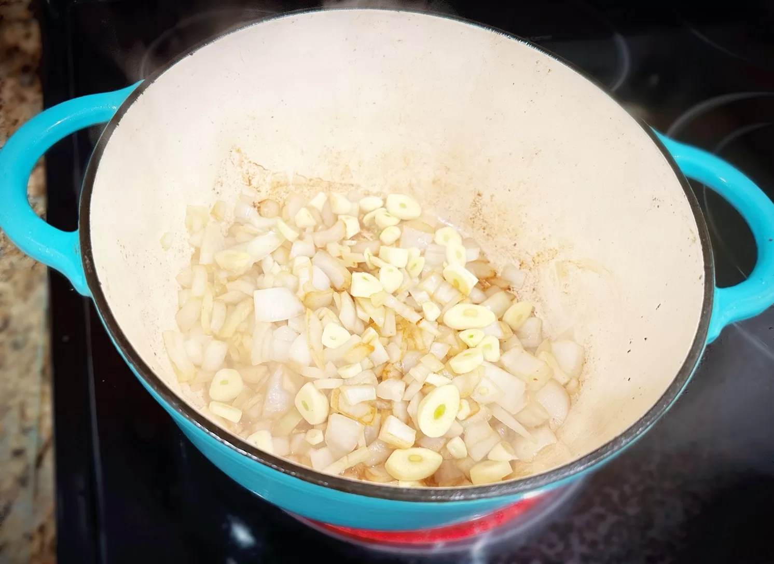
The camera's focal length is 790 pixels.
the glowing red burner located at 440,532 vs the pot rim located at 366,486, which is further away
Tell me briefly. The glowing red burner is the farther one.
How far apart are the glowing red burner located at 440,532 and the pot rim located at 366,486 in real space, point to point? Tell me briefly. Looks like 103 millimetres.
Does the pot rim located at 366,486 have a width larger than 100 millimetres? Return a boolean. True
